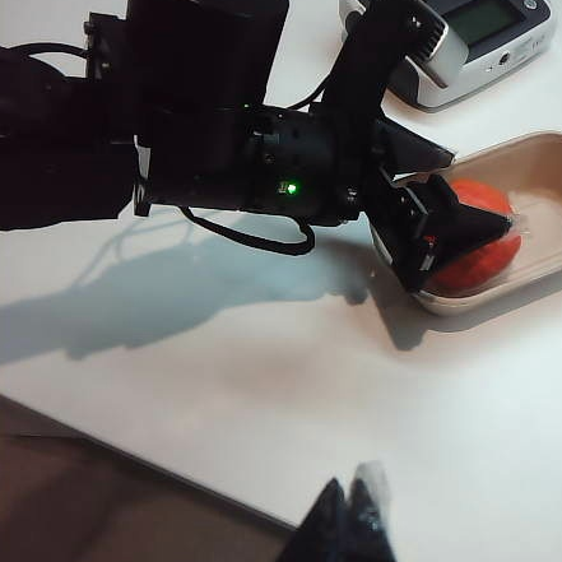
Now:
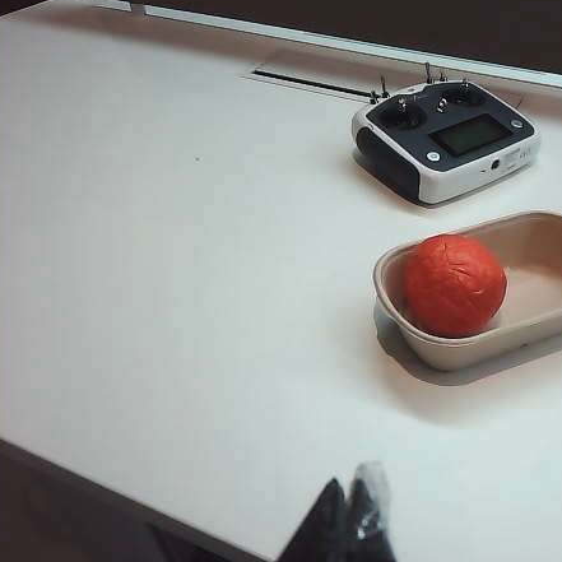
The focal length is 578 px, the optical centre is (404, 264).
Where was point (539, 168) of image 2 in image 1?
[552, 56]
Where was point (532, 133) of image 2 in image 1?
[547, 16]
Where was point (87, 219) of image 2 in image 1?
hidden
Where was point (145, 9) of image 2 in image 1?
out of view
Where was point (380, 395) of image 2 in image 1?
[379, 344]
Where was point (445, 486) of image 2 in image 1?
[444, 441]
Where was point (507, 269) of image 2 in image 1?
[512, 194]
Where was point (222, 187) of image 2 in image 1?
hidden
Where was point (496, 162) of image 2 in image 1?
[505, 56]
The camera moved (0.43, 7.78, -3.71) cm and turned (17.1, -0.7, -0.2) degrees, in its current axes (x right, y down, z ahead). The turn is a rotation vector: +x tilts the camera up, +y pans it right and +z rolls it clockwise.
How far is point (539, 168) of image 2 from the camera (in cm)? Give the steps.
Same point in image 1: (552, 56)
Lens distortion: small
With the camera's turn undone = (552, 56) rotated by (-17.1, 0.7, 0.2) degrees = (551, 237)
Disparity in y = 237 - 168 = 69 px
Pixels from centre = 237 - 264 = -27 px
Depth = (focal length × move down - pixels from centre × move ahead) / disparity = (578 × 7.78 - (-27) × (-3.71)) / 69 = (4496.84 - 100.17) / 69 = 4396.67 / 69 = 63.7 cm
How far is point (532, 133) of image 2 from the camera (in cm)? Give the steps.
Same point in image 1: (547, 16)
Lens distortion: small
With the camera's turn undone = (547, 16) rotated by (-17.1, 0.7, 0.2) degrees = (544, 202)
Disparity in y = 202 - 133 = 69 px
Pixels from centre = 202 - 264 = -62 px
Depth = (focal length × move down - pixels from centre × move ahead) / disparity = (578 × 7.78 - (-62) × (-3.71)) / 69 = (4496.84 - 230.02) / 69 = 4266.82 / 69 = 61.8 cm
